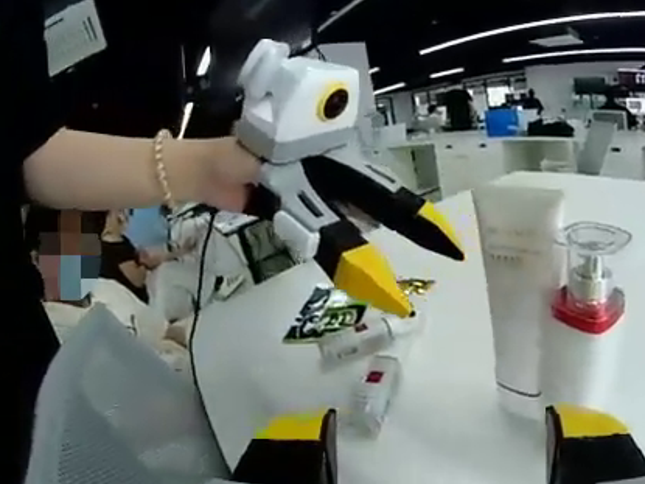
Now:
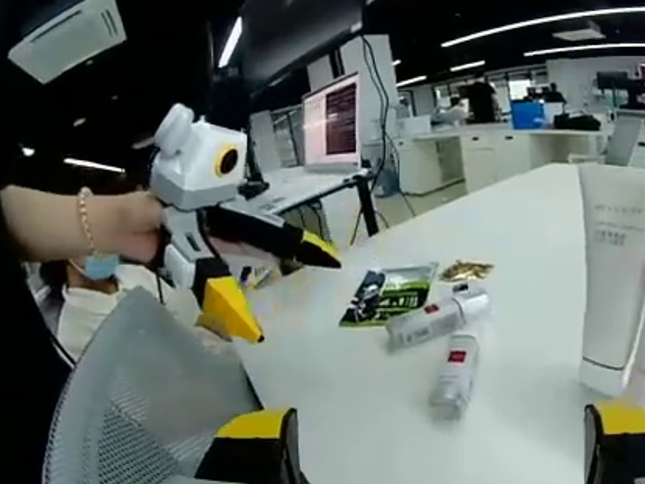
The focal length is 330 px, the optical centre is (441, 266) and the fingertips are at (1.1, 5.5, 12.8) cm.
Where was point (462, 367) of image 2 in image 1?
[378, 388]
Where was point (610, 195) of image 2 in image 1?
[503, 217]
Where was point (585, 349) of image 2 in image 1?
[498, 375]
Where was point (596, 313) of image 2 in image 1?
[500, 340]
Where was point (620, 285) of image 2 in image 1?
[521, 312]
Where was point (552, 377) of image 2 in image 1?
[475, 399]
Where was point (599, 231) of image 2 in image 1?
[493, 254]
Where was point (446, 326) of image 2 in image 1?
[372, 345]
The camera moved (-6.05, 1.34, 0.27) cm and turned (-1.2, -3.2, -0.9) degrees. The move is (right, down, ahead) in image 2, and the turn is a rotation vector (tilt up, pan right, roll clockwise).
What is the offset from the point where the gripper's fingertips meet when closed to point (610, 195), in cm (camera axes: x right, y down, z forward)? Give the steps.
Same point in image 1: (503, 217)
Lens distortion: too large to triangulate
Depth by eye: about 18.9 cm
Right of the camera: about 10.9 cm
Down from the camera: about -4.6 cm
From the fingertips = (right, down, depth) - fingertips = (10.9, -4.6, 18.9) - (1.1, 5.5, 12.8) = (9.8, -10.1, 6.1) cm
Between the fingers? no
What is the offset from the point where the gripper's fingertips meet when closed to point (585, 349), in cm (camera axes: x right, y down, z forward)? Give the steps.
Same point in image 1: (498, 375)
Lens distortion: too large to triangulate
Depth by eye: about 24.9 cm
Right of the camera: about 11.9 cm
Down from the camera: about 6.9 cm
From the fingertips = (right, down, depth) - fingertips = (11.9, 6.9, 24.9) - (1.1, 5.5, 12.8) = (10.8, 1.4, 12.1) cm
Between the fingers? no
